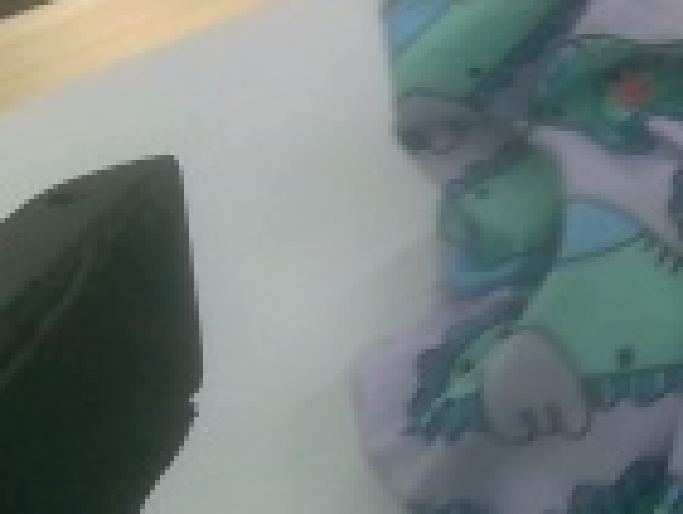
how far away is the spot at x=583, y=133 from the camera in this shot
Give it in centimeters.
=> 19.8 cm
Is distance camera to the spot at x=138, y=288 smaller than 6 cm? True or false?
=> false
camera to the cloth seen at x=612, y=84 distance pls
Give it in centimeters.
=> 20.0 cm
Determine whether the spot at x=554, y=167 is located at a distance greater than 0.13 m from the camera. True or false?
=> true
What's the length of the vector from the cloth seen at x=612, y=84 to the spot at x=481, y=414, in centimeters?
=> 6.8 cm
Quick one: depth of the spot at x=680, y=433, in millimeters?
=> 174 mm
